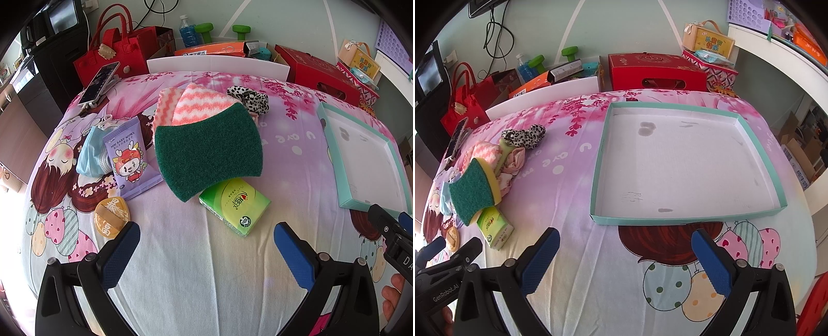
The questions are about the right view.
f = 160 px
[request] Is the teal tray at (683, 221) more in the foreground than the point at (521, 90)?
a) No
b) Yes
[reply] b) Yes
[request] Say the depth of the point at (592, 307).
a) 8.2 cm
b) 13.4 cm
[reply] b) 13.4 cm
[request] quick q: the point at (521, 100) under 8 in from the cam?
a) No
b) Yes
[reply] a) No
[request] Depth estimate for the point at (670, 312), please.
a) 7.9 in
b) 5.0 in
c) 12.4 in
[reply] b) 5.0 in
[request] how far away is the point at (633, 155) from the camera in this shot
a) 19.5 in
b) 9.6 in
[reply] b) 9.6 in
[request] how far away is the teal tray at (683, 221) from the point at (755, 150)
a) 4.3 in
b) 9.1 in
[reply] b) 9.1 in
